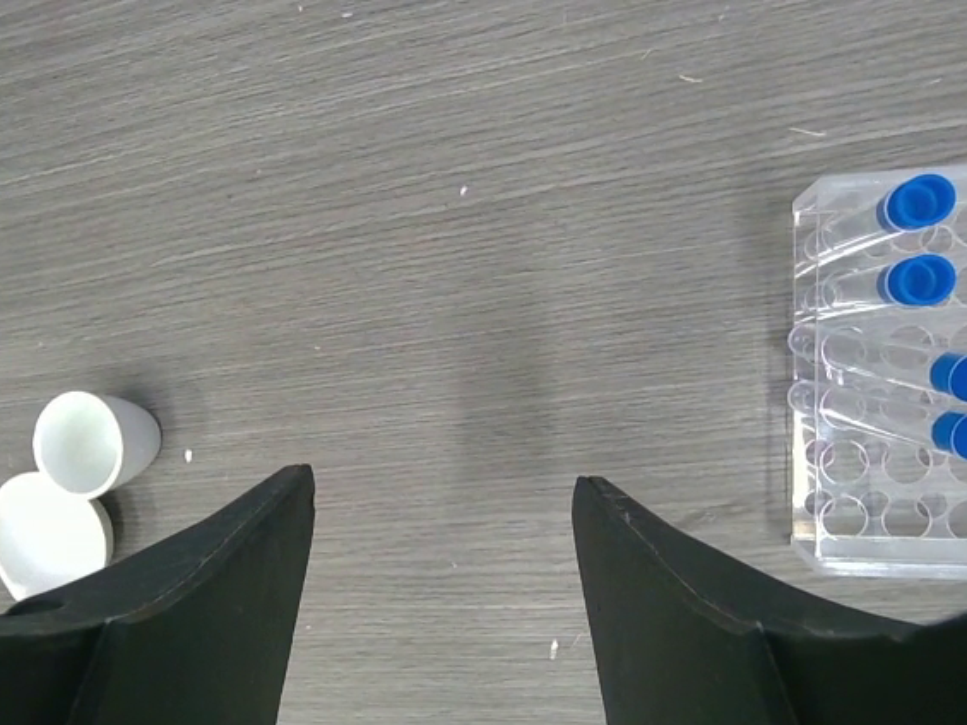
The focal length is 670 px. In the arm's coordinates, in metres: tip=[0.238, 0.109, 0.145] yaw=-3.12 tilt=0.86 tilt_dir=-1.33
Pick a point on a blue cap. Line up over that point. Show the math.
Blue cap: at (919, 281)
Where the gripper would land: (524, 441)
Offset right in the image: about 0.113 m
Offset up in the image: about 0.052 m
Image right, in the arm's axes = (cos(yaw), sin(yaw)) = (cos(-3.12), sin(-3.12)) = (-1.000, -0.022)
Image up, in the arm's axes = (-sin(yaw), cos(yaw)) = (0.022, -1.000)
Move = offset right * image right + offset up * image up = 0.113 * (-1.000, -0.022) + 0.052 * (0.022, -1.000) = (-0.112, -0.054) m
Goal = tip + move = (0.238, 0.109) + (-0.112, -0.054) = (0.126, 0.055) m
Distance to move = sqrt((-0.112)^2 + (-0.054)^2) = 0.124 m
Lined up before moving (within 0.02 m)? 0.124 >= 0.02, so no
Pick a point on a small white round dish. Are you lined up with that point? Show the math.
Small white round dish: at (48, 537)
Where the gripper would land: (524, 441)
Offset right in the image: about -0.221 m
Offset up in the image: about -0.051 m
Image right, in the arm's axes = (cos(yaw), sin(yaw)) = (cos(-3.12), sin(-3.12)) = (-1.000, -0.022)
Image up, in the arm's axes = (-sin(yaw), cos(yaw)) = (0.022, -1.000)
Move = offset right * image right + offset up * image up = -0.221 * (-1.000, -0.022) + (-0.051) * (0.022, -1.000) = (0.220, 0.056) m
Goal = tip + move = (0.238, 0.109) + (0.220, 0.056) = (0.458, 0.165) m
Distance to move = sqrt(0.220^2 + 0.056^2) = 0.227 m
Lined up (within 0.02 m)? 0.227 >= 0.02, so no
